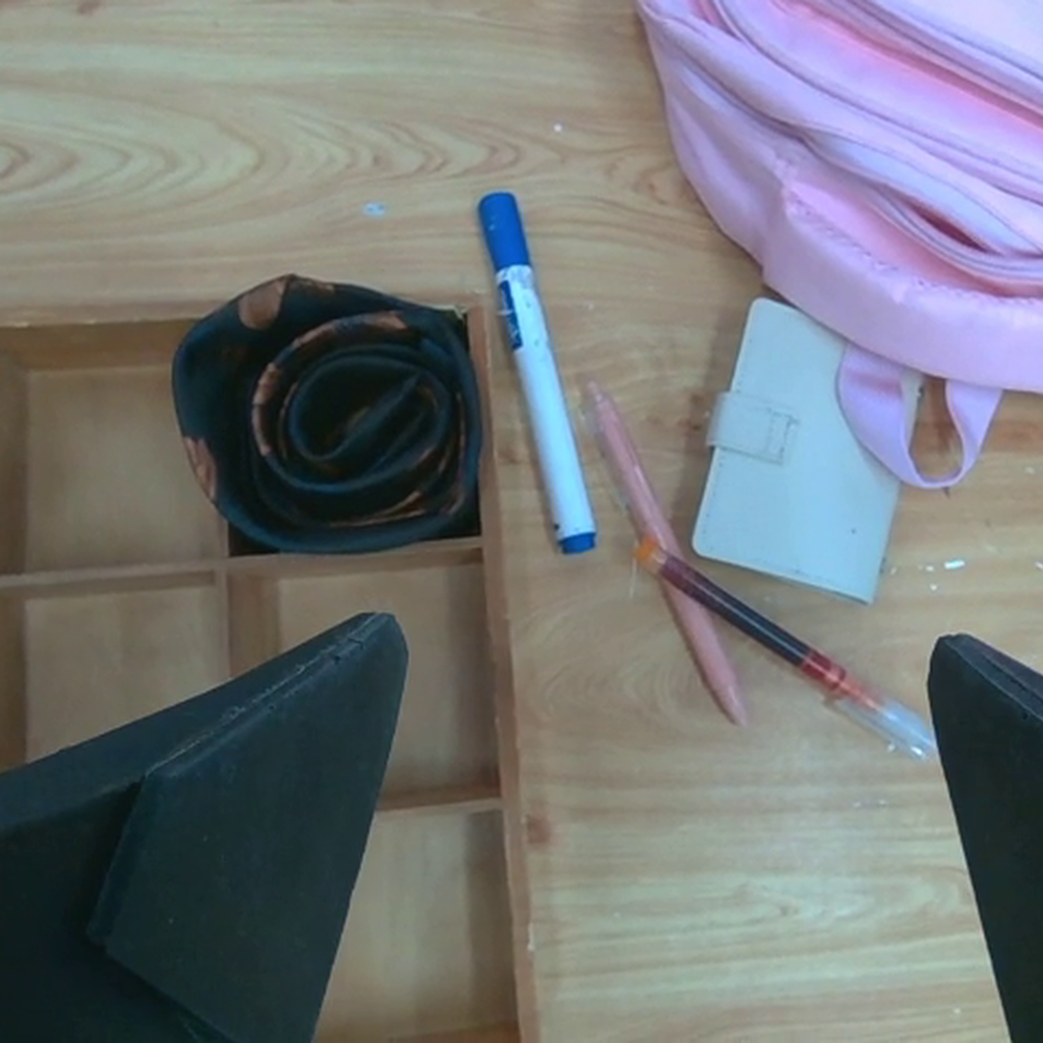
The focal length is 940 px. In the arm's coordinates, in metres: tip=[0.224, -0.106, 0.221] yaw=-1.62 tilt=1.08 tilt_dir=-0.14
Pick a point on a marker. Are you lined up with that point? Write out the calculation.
Marker: at (537, 370)
Going straight down, the gripper lands at: (574, 688)
Gap right in the picture: about -0.020 m
Gap up in the picture: about 0.117 m
Picture right, in the arm's axes = (cos(yaw), sin(yaw)) = (cos(-1.62), sin(-1.62)) = (-0.049, -0.999)
Picture up, in the arm's axes = (-sin(yaw), cos(yaw)) = (0.999, -0.049)
Move = gap right * picture right + gap up * picture up = -0.020 * (-0.049, -0.999) + 0.117 * (0.999, -0.049) = (0.118, 0.014) m
New position = tip + move = (0.224, -0.106) + (0.118, 0.014) = (0.342, -0.092) m
Distance to move = sqrt(0.118^2 + 0.014^2) = 0.119 m
Lined up (within 0.02 m)? 0.119 >= 0.02, so no
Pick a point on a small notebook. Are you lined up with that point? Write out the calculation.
Small notebook: at (794, 483)
Going straight down, the gripper lands at: (574, 688)
Gap right in the picture: about 0.079 m
Gap up in the picture: about 0.078 m
Picture right, in the arm's axes = (cos(yaw), sin(yaw)) = (cos(-1.62), sin(-1.62)) = (-0.049, -0.999)
Picture up, in the arm's axes = (-sin(yaw), cos(yaw)) = (0.999, -0.049)
Move = gap right * picture right + gap up * picture up = 0.079 * (-0.049, -0.999) + 0.078 * (0.999, -0.049) = (0.074, -0.083) m
New position = tip + move = (0.224, -0.106) + (0.074, -0.083) = (0.298, -0.189) m
Distance to move = sqrt(0.074^2 + (-0.083)^2) = 0.111 m
Lined up (within 0.02 m)? 0.111 >= 0.02, so no
